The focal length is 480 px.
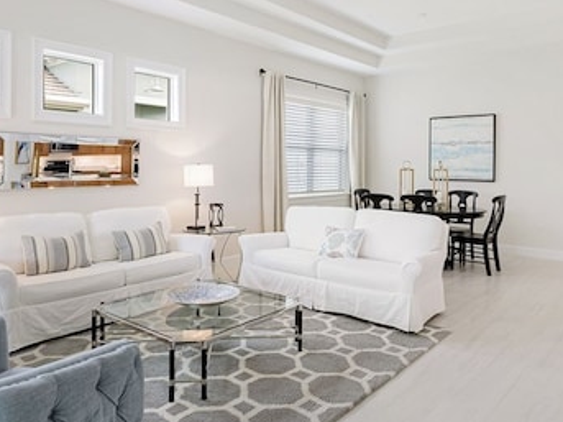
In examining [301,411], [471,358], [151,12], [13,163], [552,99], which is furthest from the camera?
[552,99]

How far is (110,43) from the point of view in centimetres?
480

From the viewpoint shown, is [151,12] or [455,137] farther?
[455,137]

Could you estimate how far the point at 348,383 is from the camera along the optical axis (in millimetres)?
3068

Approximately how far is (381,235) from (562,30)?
4315 millimetres

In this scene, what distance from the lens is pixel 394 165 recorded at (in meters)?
8.43

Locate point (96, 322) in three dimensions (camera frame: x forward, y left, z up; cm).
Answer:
(346, 129, -77)

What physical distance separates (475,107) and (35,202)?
6289 mm

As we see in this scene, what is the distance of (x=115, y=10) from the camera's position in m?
4.80

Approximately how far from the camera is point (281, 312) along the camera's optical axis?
3.37 meters

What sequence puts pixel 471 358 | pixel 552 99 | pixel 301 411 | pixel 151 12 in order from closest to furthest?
pixel 301 411 < pixel 471 358 < pixel 151 12 < pixel 552 99

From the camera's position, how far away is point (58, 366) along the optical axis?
1345mm

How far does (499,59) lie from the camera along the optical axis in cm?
710

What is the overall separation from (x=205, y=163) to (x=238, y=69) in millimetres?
1354

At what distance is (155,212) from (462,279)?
11.7 feet

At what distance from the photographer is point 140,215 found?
485 centimetres

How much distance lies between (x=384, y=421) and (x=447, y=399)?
463 mm

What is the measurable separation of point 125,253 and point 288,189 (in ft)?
10.2

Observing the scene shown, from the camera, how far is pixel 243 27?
18.1 ft

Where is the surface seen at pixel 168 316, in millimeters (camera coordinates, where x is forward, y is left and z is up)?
(3288, 753, -687)

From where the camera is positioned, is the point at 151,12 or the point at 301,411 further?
the point at 151,12

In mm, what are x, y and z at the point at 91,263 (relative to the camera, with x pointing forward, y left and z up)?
(4266, 1660, -443)

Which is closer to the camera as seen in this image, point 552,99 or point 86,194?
point 86,194
